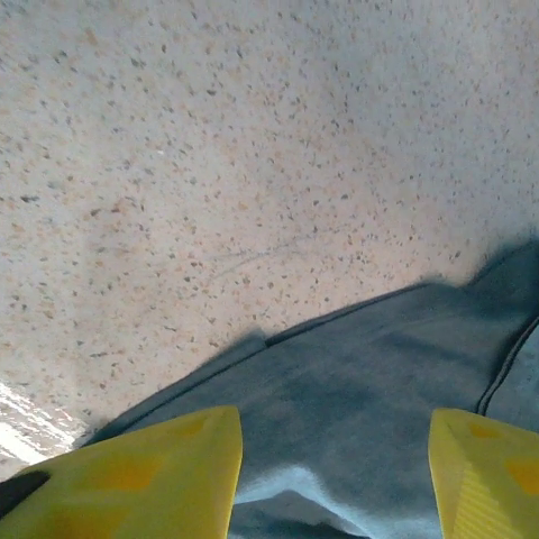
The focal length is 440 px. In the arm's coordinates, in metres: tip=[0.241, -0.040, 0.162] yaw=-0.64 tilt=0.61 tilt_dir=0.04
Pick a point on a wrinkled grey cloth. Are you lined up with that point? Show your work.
Wrinkled grey cloth: at (337, 393)
Where the gripper would land if lowered vertically: (197, 307)
Offset right in the image ~ 0.074 m
Offset up in the image ~ -0.054 m
Image right, in the arm's axes = (cos(yaw), sin(yaw)) = (cos(-0.64), sin(-0.64)) = (0.802, -0.597)
Image up, in the arm's axes = (-sin(yaw), cos(yaw)) = (0.597, 0.802)
Move = offset right * image right + offset up * image up = 0.074 * (0.802, -0.597) + (-0.054) * (0.597, 0.802) = (0.027, -0.087) m
Goal = tip + move = (0.241, -0.040) + (0.027, -0.087) = (0.268, -0.127) m
Distance to move = sqrt(0.027**2 + (-0.087)**2) = 0.091 m
Lined up (within 0.02 m)? 0.091 >= 0.02, so no
